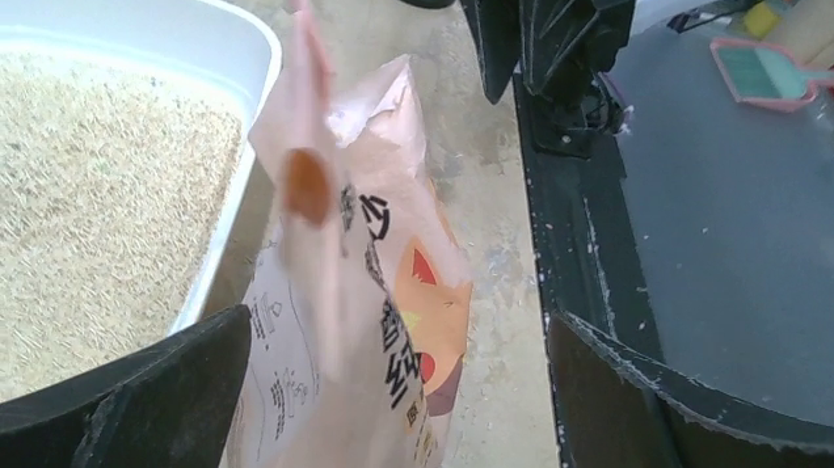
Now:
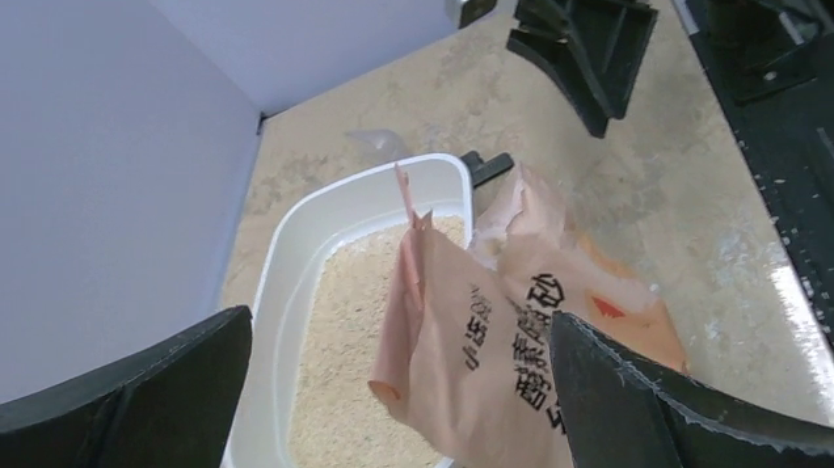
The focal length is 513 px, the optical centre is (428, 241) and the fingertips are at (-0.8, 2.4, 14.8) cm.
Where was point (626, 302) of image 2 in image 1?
[444, 269]
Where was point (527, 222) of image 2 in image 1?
[393, 126]
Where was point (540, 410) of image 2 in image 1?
[386, 352]
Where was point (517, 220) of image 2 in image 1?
[381, 118]
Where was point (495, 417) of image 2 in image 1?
[367, 338]
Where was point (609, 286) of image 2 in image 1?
[438, 244]
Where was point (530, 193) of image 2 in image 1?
[410, 94]
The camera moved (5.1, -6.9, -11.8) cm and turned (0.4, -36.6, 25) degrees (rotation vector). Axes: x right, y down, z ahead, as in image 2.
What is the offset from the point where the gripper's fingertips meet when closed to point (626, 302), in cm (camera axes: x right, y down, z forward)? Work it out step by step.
In image 1: (444, 269)
Lens distortion: small
Corrected for the turn = (444, 269) rotated by (-0.4, 36.6, -25) degrees = (837, 183)
Shift in x = 837 - 626 = 211 px
Pixels from centre = 837 - 428 = 409 px
Depth = (focal length * move right - pixels from centre * move ahead) / shift = (513 * 5.1 - 409 * (-11.8)) / 211 = (2616.3 - (-4826.2)) / 211 = 7442.5 / 211 = 35.3 cm
Right of the camera = (x - centre x) * depth / focal length = (626 - 428) * 35.3 / 513 = 13.6 cm
Down from the camera = (y - centre y) * depth / focal length = (302 - 241) * 35.3 / 513 = 4.2 cm
From the fingertips = (right, down, depth) - fingertips = (13.6, 4.2, 35.3) - (-0.8, 2.4, 14.8) = (14.4, 1.8, 20.5) cm
Would closing now pinch that exact spot? no
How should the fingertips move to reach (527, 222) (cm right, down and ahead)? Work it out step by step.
In image 1: (393, 126)
Lens distortion: small
Corrected for the turn = (393, 126) rotated by (-0.4, 36.6, -25) degrees = (687, 64)
Shift in x = 687 - 527 = 160 px
Pixels from centre = 687 - 428 = 259 px
Depth = (focal length * move right - pixels from centre * move ahead) / shift = (513 * 5.1 - 259 * (-11.8)) / 160 = (2616.3 - (-3056.2)) / 160 = 5672.5 / 160 = 35.5 cm
Right of the camera = (x - centre x) * depth / focal length = (527 - 428) * 35.5 / 513 = 6.9 cm
Down from the camera = (y - centre y) * depth / focal length = (222 - 241) * 35.5 / 513 = -1.3 cm
From the fingertips = (right, down, depth) - fingertips = (6.9, -1.3, 35.5) - (-0.8, 2.4, 14.8) = (7.7, -3.7, 20.7) cm
Would closing now pinch that exact spot? no
